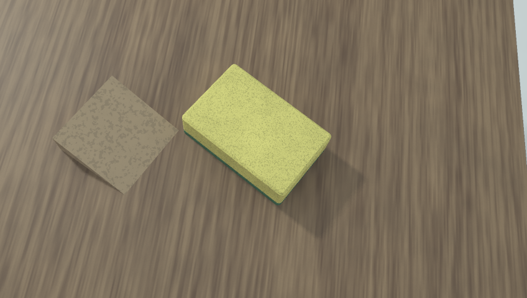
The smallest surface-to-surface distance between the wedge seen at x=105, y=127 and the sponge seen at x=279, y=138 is 0.005 m.
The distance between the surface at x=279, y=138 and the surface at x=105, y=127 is 0.152 m.
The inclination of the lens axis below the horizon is 68°.
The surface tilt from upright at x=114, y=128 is 72°.
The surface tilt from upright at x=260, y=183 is 1°.
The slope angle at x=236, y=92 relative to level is 0°.
